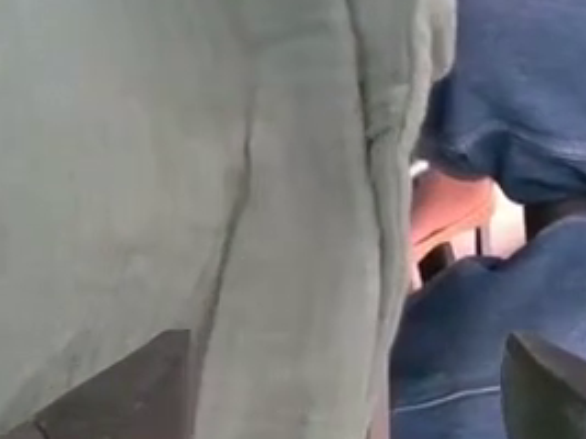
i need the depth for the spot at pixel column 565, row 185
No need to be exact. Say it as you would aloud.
Forty-six centimetres
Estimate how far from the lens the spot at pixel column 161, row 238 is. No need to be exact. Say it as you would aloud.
Sixteen centimetres
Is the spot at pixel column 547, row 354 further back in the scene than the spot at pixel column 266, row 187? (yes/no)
No
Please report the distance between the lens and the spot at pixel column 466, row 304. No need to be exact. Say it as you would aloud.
Forty-two centimetres
